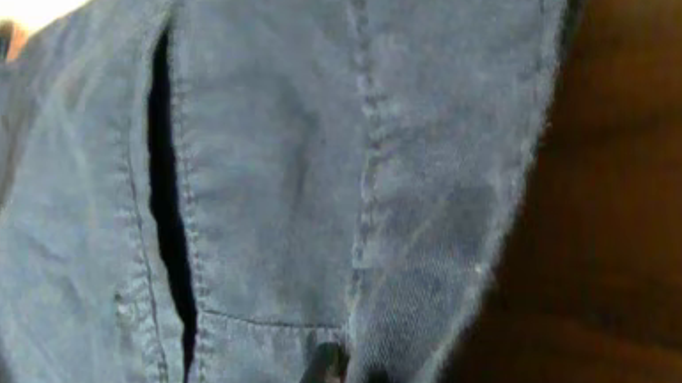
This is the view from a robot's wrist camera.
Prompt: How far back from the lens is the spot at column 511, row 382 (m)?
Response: 0.105

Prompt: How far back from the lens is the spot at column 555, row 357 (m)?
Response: 0.100

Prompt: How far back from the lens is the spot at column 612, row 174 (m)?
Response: 0.099

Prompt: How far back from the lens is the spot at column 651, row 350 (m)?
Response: 0.089

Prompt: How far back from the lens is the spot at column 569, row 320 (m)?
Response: 0.100

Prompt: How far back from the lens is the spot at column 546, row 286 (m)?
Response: 0.104

